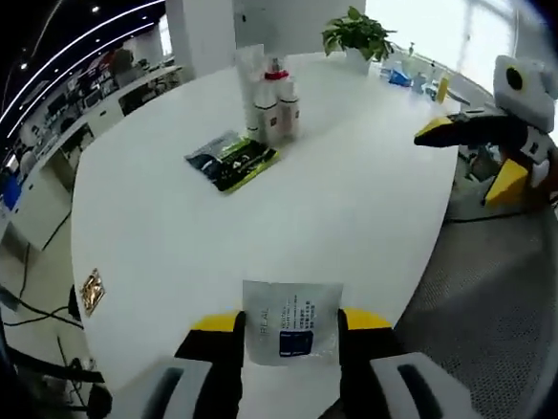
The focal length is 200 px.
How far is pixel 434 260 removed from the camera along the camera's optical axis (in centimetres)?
20.4

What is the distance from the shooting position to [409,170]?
31.0cm

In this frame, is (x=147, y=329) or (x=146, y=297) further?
(x=146, y=297)

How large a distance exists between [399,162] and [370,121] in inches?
6.12

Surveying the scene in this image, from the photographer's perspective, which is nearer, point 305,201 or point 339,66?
point 305,201

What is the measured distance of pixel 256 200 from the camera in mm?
284

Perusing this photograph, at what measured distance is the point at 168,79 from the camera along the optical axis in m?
2.89

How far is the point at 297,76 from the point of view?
688 millimetres

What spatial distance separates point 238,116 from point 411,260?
1.541 ft

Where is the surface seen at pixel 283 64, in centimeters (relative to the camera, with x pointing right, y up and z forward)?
(0.4, 25.5, 28.8)

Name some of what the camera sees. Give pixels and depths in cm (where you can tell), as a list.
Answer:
- dark green sachet pack [231, 159]: 33.9 cm
- worktop [355, 216]: 25.7 cm
- flat translucent sachet [290, 321]: 11.4 cm
- potted plant [357, 34]

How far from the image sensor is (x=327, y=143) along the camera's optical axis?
0.36 metres

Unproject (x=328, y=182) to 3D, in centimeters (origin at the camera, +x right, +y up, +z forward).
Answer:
(7.4, 4.1, 29.7)

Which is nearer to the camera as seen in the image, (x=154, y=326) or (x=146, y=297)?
(x=154, y=326)

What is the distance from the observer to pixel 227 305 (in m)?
0.20

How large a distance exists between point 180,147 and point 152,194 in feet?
0.45

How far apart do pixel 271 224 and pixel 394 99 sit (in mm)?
633

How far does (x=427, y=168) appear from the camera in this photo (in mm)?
313
